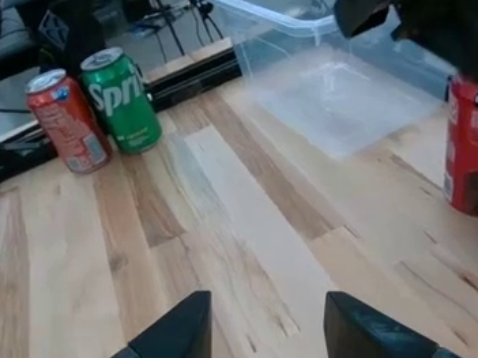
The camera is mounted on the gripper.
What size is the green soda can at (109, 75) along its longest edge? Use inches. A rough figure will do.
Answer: 5 inches
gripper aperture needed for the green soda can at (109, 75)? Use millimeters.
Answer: 63 millimeters
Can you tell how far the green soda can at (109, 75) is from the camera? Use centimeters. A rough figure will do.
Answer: 53 centimeters
